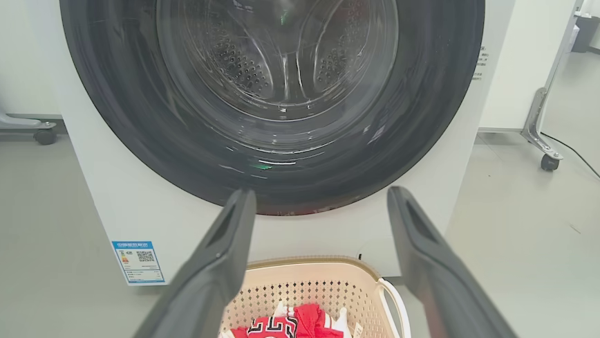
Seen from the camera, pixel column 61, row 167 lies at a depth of 944 mm.
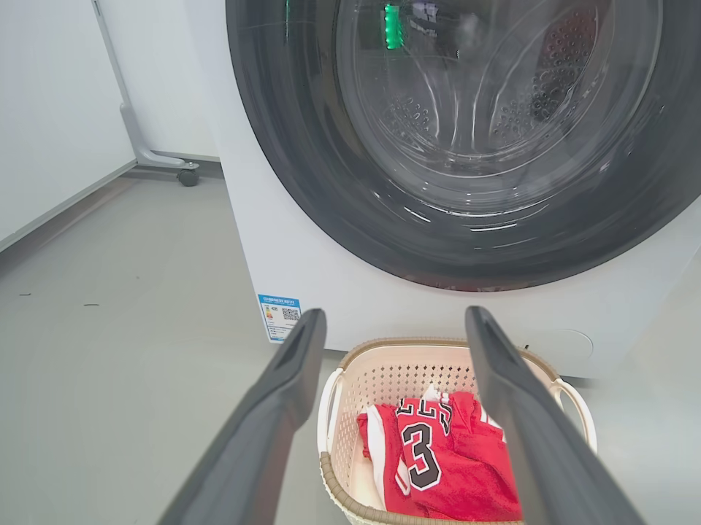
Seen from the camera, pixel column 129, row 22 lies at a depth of 954 mm.
